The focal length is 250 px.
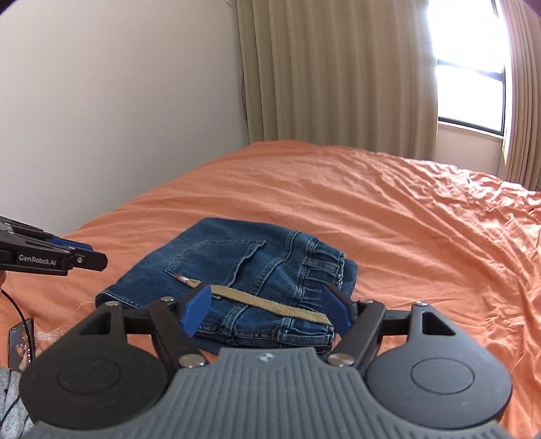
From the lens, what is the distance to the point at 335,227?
504 millimetres

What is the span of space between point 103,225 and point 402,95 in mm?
1628

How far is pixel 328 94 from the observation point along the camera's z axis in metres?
1.474

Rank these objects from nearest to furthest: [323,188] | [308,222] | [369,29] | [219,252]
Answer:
[219,252] → [308,222] → [323,188] → [369,29]

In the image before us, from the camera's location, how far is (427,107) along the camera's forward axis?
118.5 cm

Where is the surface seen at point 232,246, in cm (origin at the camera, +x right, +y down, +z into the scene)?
(-6.1, 2.9, 41.4)

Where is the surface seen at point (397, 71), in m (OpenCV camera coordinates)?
(0.781, -0.953, 1.172)

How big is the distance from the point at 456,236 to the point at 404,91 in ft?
4.038

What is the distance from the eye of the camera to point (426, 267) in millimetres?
380

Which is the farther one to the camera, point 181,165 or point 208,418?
point 181,165

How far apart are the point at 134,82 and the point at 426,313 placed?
4.454 feet

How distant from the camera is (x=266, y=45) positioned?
58.20 inches

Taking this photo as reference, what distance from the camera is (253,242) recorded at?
0.409 metres

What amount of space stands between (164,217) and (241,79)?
1577 millimetres

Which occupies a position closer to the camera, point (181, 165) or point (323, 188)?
point (323, 188)

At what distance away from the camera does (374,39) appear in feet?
3.683

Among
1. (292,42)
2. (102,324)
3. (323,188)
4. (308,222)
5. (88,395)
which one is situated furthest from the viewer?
(292,42)

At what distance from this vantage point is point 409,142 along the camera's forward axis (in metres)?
1.367

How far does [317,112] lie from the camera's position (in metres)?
1.553

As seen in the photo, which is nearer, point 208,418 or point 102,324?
point 208,418

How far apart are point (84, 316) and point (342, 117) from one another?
1.657 meters

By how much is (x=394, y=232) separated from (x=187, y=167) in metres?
1.275

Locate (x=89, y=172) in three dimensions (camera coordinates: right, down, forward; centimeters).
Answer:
(-79.3, -24.5, 89.2)
